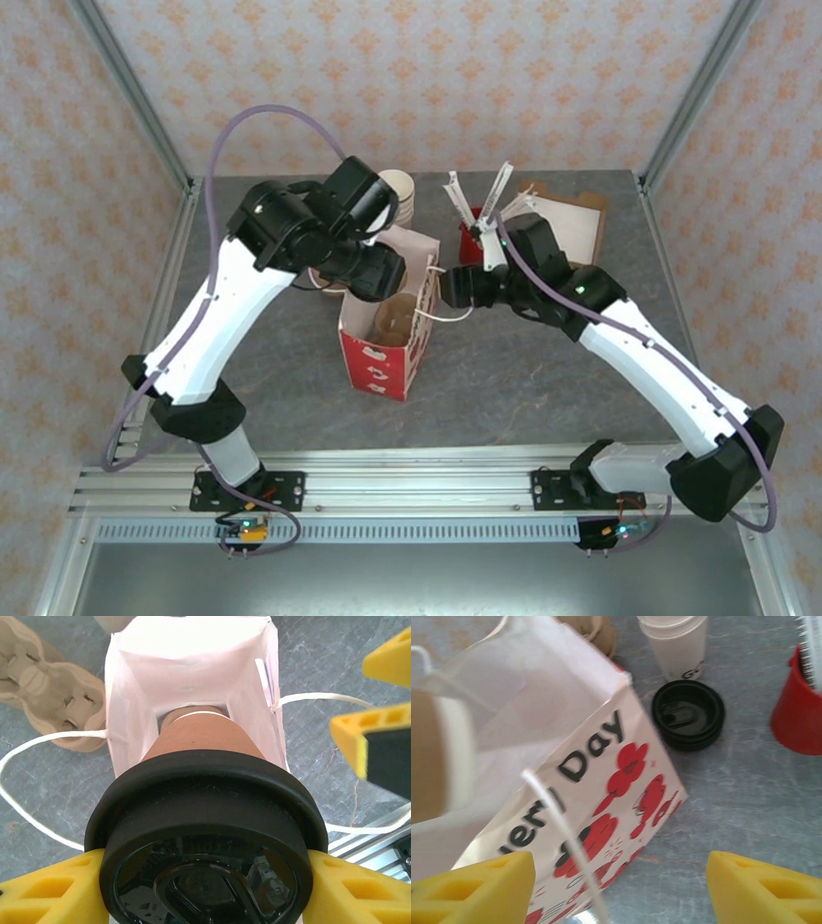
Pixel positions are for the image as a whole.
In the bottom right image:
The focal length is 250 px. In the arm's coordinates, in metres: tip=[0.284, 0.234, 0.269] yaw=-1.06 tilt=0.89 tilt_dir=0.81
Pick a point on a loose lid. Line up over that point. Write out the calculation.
Loose lid: pixel (688, 713)
Spot straight below the gripper: (689, 866)
Error right in the image ~ 0.024 m
Error up in the image ~ 0.187 m
Image right, in the arm's axes = (cos(yaw), sin(yaw)) = (cos(-1.06), sin(-1.06)) = (0.489, -0.872)
Image up, in the arm's axes = (-sin(yaw), cos(yaw)) = (0.872, 0.489)
Move = error right * image right + error up * image up = 0.024 * (0.489, -0.872) + 0.187 * (0.872, 0.489) = (0.175, 0.071) m
Goal = tip + move = (0.284, 0.234) + (0.175, 0.071) = (0.459, 0.305) m
Distance to move = sqrt(0.175**2 + 0.071**2) = 0.189 m
Lined up already (within 0.02 m)? 0.189 >= 0.02, so no
